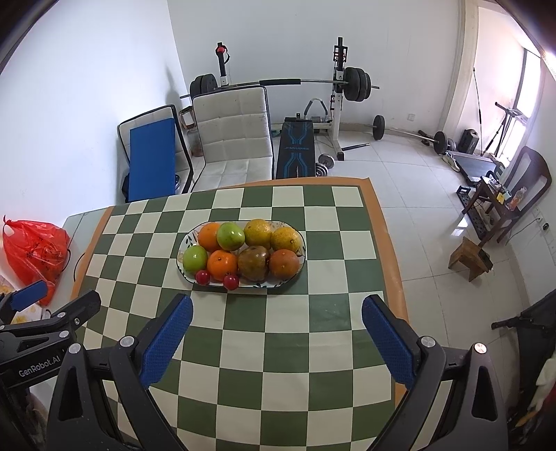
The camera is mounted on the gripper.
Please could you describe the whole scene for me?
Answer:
A table with a green and white checkered cover holds a plate of green, yellow, orange and red fruit, and black robot grippers reach in from the sides. Behind the table are chairs and a barbell on a rack against a white wall. A red plastic bag is at the left, and the floor on the right is tiled in a light colour.
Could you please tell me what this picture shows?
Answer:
A plate of assorted fruit sits on a table with a green and white checkered cover, with black robot grippers at both sides and gym equipment in the background.
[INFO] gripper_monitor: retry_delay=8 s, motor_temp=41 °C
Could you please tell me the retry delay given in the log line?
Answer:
8 s
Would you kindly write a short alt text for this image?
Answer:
Colourful fruit on a plate on a checkered table between two black grippers.
In this picture, how far from the camera is the darker orange at (283, 264)? Use cm. Answer in JSON.
Answer:
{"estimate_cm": 36.6}
